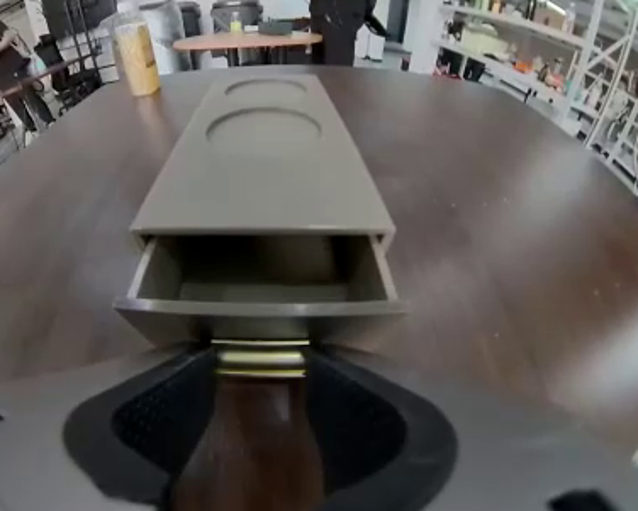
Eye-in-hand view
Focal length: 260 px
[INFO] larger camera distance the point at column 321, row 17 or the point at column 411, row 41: the point at column 411, row 41
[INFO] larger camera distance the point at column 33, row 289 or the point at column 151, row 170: the point at column 151, row 170
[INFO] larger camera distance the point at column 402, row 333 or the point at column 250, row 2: the point at column 250, row 2
